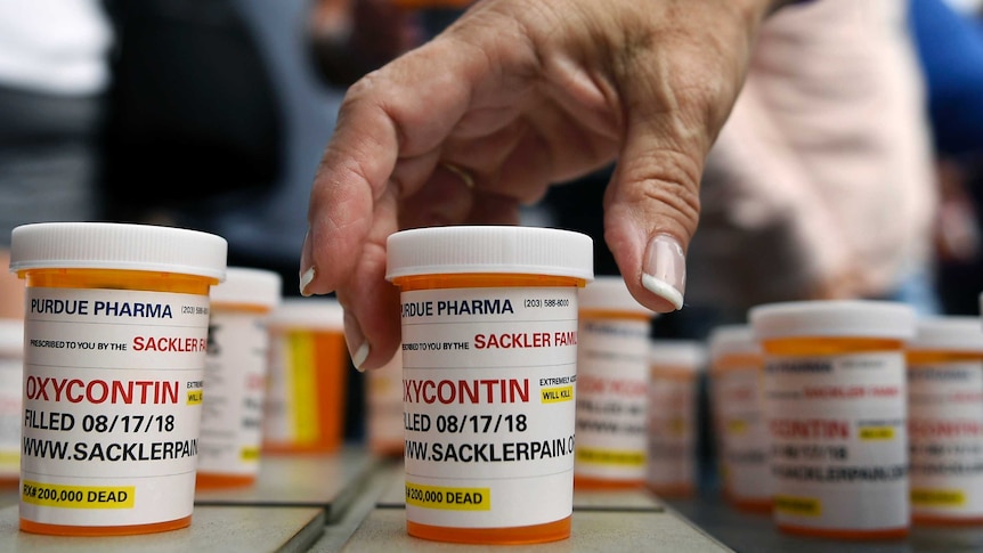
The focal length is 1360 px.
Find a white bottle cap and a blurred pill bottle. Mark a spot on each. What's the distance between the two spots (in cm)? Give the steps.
White bottle cap: pixel (118, 247), depth ≈ 33.0 cm
Blurred pill bottle: pixel (838, 416), depth ≈ 38.9 cm
Difference across the image ≈ 19.6 cm
Depth difference = 38.9 - 33.0 = 5.9 cm
Distance = √(difference across the image² + depth difference²) = √(19.6² + 5.9²) = 20.5 cm
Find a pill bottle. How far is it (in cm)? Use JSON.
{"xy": [489, 379], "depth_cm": 32.9}
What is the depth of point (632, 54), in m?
0.377
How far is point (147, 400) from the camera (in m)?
0.334
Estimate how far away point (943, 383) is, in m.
0.420
